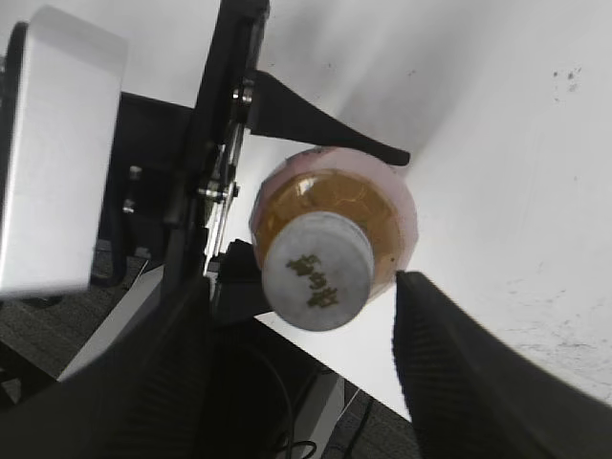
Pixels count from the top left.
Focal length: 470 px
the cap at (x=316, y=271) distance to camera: 12 centimeters
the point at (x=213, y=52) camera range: 18 centimeters
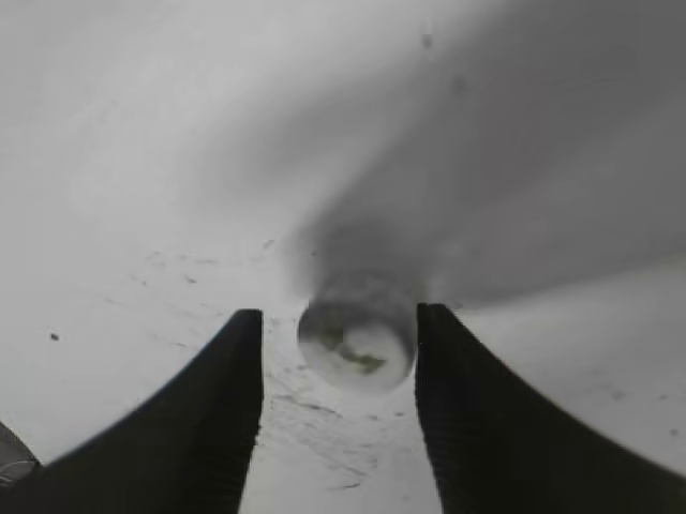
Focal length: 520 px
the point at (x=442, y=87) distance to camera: 10 centimeters
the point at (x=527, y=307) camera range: 13 centimeters
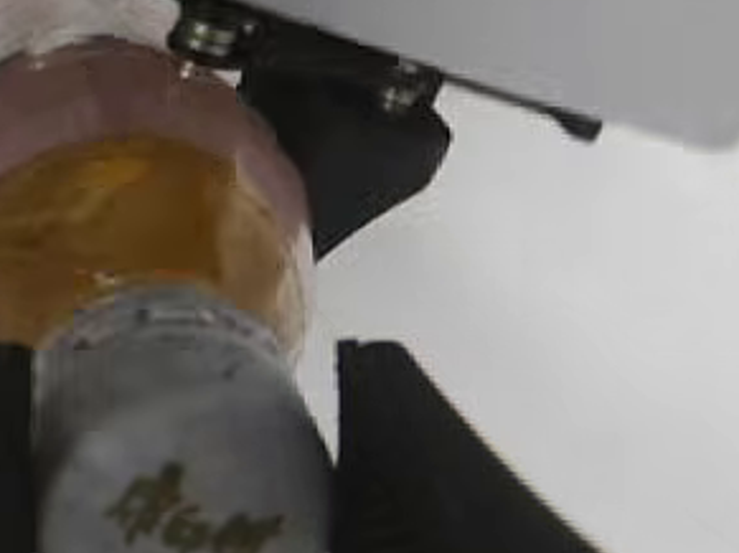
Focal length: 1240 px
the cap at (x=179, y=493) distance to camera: 11 centimeters
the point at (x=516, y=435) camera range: 41 centimeters
